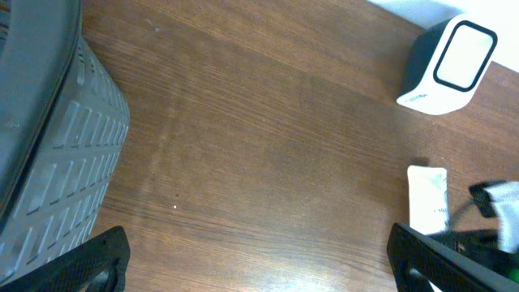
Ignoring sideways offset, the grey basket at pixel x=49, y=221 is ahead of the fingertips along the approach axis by 0.056 meters.
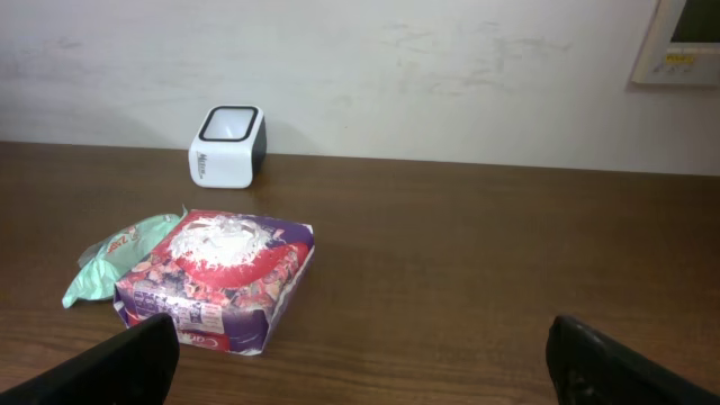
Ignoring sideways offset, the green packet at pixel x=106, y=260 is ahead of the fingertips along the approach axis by 0.197 meters.
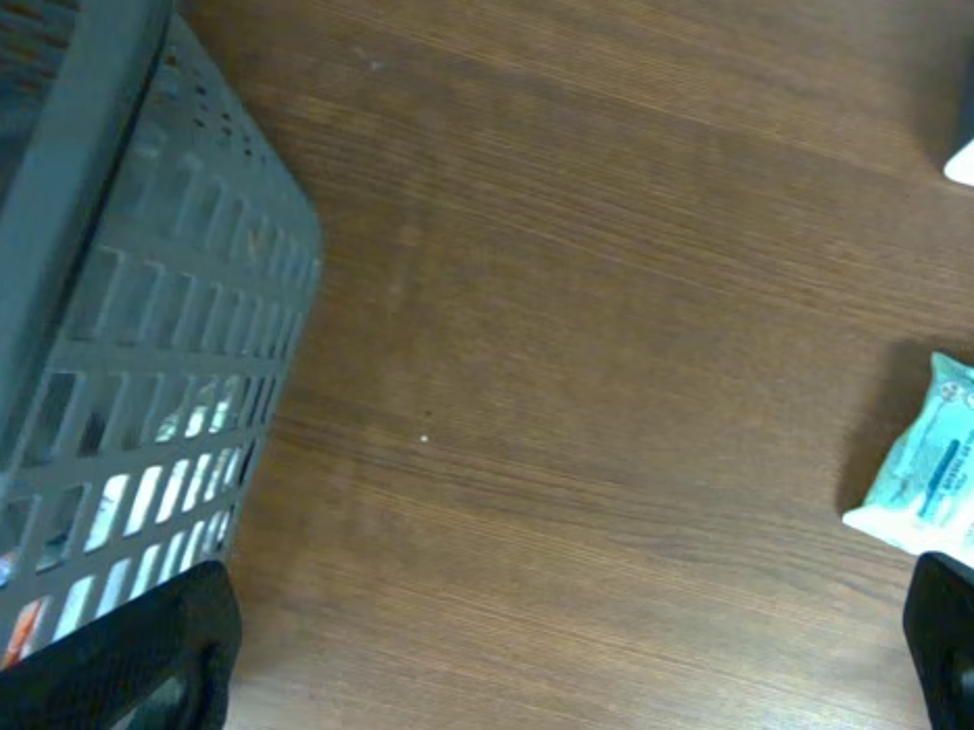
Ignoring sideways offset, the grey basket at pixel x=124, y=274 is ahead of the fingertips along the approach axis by 0.116 meters.
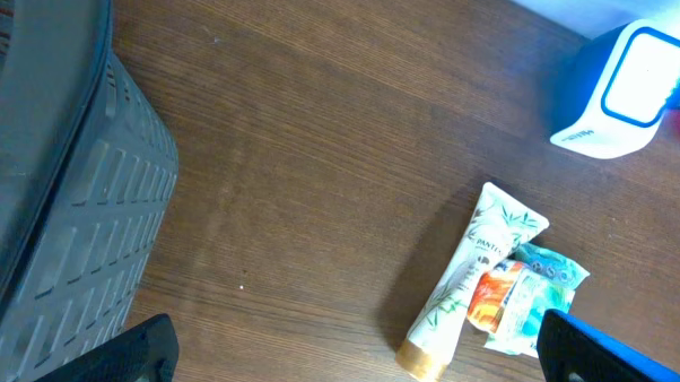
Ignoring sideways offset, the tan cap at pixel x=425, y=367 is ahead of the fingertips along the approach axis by 0.179 meters.
